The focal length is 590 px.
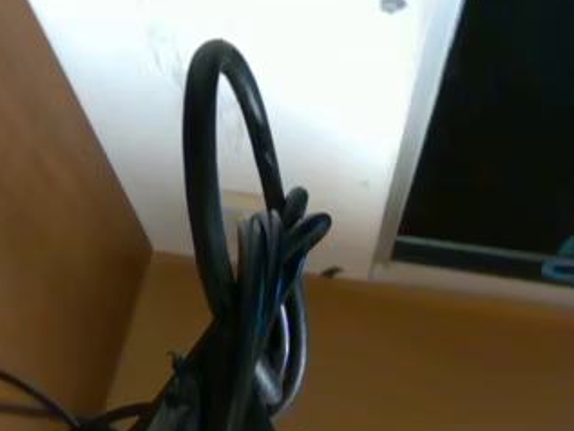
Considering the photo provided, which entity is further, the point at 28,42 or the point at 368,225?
the point at 368,225

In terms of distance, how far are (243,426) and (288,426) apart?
2.744 feet

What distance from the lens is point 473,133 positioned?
26.47 inches

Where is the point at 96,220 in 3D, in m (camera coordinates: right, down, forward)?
(-0.249, 0.006, 0.748)

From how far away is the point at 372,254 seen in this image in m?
0.887

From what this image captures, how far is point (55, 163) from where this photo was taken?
0.618m

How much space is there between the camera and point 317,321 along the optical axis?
0.946 meters

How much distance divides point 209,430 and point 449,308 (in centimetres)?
92.4

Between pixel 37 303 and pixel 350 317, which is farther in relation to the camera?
pixel 350 317

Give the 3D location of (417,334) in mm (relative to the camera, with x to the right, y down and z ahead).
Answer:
(197, 181, 933)

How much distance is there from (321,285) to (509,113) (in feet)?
1.450

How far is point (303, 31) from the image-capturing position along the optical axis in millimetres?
516

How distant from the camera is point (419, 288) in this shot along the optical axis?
3.183 ft

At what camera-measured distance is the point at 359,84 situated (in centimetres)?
56.7

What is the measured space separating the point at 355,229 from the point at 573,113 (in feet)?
1.007

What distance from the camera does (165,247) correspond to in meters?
0.991

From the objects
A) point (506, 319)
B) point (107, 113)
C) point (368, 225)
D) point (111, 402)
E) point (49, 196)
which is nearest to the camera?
point (49, 196)

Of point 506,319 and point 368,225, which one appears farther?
point 506,319

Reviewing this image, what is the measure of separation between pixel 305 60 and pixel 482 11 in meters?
0.158

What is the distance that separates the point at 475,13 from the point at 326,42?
0.131 meters

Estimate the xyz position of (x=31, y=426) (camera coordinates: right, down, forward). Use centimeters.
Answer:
(-29.2, 24.1, 64.8)

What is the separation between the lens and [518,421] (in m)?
0.863

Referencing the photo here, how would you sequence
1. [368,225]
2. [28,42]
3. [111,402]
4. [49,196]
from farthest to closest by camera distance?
[111,402] > [368,225] > [49,196] > [28,42]
